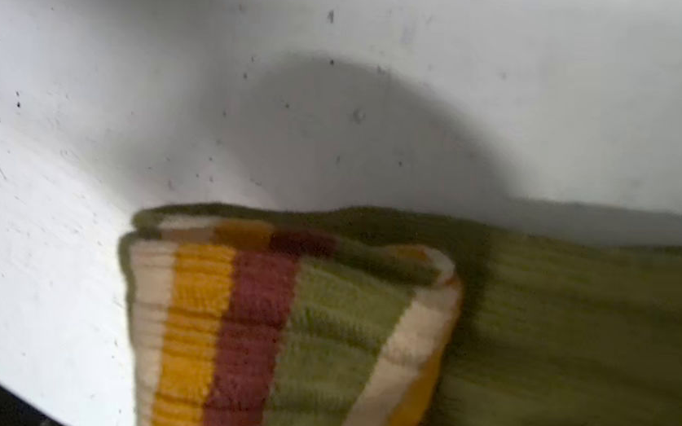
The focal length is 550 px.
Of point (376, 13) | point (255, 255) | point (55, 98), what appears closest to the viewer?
point (255, 255)

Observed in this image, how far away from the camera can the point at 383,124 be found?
121mm

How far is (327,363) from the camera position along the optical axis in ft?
0.305

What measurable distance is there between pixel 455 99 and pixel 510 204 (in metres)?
0.023

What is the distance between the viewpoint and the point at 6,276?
0.764 ft

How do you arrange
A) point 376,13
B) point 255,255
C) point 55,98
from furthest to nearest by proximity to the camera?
point 55,98, point 376,13, point 255,255

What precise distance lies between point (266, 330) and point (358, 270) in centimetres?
1.8

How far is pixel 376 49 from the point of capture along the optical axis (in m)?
0.121

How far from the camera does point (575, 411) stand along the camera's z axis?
0.097 meters

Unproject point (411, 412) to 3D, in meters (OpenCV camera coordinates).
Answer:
(0.014, 0.037, 0.105)

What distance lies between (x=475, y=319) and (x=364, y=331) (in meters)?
0.026

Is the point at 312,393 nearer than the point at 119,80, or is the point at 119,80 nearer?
the point at 312,393

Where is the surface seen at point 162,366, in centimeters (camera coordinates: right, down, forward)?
(-2.9, 2.4, 9.0)

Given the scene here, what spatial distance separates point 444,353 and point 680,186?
0.051 meters

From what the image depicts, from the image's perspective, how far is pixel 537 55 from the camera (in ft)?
0.329

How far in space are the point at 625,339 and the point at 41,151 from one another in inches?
8.12

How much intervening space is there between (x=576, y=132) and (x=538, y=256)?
0.072ft

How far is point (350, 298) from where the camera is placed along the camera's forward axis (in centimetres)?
9.1

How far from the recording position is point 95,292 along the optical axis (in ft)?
0.637

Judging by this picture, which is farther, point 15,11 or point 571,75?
point 15,11

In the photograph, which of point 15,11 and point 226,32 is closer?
point 226,32

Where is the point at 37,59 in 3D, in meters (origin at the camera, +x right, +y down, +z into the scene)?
(-0.113, -0.054, 0.211)

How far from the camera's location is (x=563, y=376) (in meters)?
0.098
